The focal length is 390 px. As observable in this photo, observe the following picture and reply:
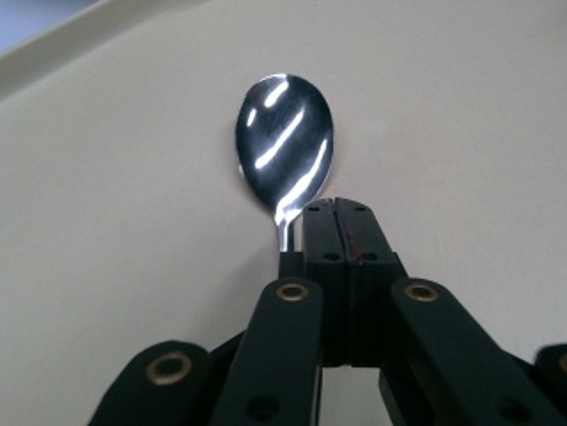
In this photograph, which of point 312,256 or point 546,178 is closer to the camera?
point 312,256

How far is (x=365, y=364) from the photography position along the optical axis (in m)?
0.080

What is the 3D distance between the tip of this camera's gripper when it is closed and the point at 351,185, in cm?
3.8

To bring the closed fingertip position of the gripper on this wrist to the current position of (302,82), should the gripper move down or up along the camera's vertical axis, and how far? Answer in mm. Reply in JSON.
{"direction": "up", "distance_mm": 54}

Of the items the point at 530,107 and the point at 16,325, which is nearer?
the point at 16,325

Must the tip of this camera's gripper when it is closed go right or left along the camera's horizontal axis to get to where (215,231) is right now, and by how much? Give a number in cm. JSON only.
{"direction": "left", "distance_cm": 3.7}

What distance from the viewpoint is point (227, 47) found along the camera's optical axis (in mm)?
176

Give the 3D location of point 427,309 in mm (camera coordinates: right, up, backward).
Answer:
(26, -17, -67)

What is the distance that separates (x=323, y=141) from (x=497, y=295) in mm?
79

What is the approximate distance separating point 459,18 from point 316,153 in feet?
0.421

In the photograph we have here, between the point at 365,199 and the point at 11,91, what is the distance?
0.481ft

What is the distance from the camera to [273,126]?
0.132 meters

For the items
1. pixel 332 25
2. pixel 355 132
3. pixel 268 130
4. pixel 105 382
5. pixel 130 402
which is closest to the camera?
pixel 130 402

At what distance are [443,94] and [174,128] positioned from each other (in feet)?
0.384

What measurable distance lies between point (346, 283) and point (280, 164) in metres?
0.059

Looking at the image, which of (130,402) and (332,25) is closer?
(130,402)

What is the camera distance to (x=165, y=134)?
0.152 meters

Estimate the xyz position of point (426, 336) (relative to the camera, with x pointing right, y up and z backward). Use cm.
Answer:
(2.3, -2.0, -6.0)

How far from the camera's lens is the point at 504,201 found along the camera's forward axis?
144 millimetres

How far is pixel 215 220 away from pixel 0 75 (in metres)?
0.104

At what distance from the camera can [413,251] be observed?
134 mm

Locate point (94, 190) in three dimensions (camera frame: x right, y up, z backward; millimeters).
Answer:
(-68, 8, -140)

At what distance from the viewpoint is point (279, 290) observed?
7.4 cm

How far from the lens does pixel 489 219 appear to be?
14.1cm

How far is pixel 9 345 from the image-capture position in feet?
0.378

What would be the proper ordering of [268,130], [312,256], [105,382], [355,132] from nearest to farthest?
[312,256]
[105,382]
[268,130]
[355,132]

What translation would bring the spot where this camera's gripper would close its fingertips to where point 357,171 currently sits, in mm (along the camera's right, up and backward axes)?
(15, 24, -35)
